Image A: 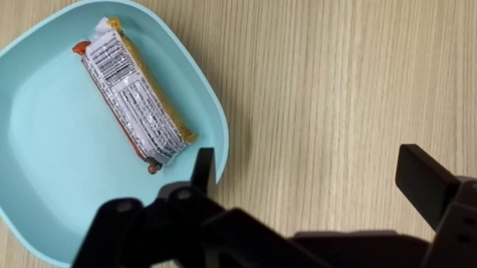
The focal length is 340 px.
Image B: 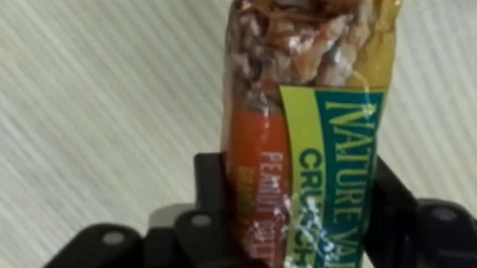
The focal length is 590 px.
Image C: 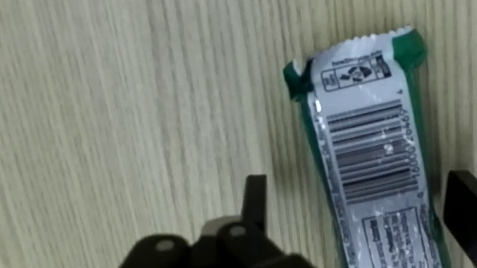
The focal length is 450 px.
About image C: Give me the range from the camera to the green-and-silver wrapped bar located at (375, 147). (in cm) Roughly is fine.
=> approx. 14 cm
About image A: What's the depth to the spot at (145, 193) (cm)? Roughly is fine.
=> approx. 28 cm
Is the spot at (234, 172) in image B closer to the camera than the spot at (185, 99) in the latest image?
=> yep
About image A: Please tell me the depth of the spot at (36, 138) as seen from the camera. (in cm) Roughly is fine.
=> approx. 29 cm
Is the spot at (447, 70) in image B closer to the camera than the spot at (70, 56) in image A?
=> yep
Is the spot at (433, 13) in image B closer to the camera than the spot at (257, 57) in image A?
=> yep
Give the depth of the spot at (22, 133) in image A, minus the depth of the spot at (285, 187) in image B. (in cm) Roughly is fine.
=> 15 cm
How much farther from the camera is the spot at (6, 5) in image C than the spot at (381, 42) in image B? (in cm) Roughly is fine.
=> 5 cm
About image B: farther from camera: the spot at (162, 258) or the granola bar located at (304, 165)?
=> the granola bar located at (304, 165)
